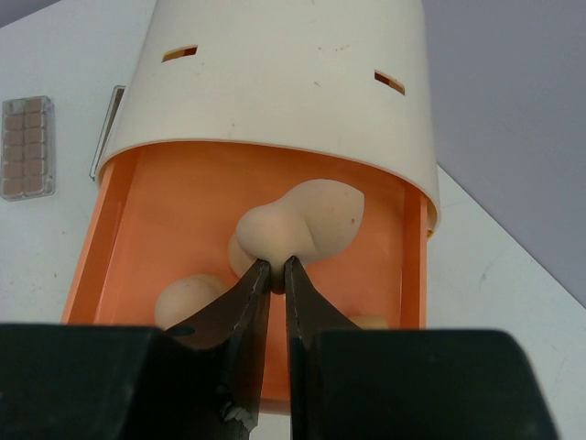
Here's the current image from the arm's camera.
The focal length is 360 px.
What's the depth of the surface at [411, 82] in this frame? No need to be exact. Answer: approximately 21cm
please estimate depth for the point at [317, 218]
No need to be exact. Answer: approximately 14cm
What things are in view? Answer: An orange tray with a cream cover, several smooth beige objects, a small clear case with pinkish-beige sections, and a dark gripper.
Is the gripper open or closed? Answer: Nearly closed, pinching a beige object
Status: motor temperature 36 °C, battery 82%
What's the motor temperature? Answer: The motor temperature is 36 °C.
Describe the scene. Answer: A dark gripper reaches over an orange tray partly covered by a curved cream-coloured shell with two small slots. Smooth beige objects are in the tray, with one at the gripper's fingertips. The tray is on a white surface, and a small clear case with pinkish-beige sections is off to the left.
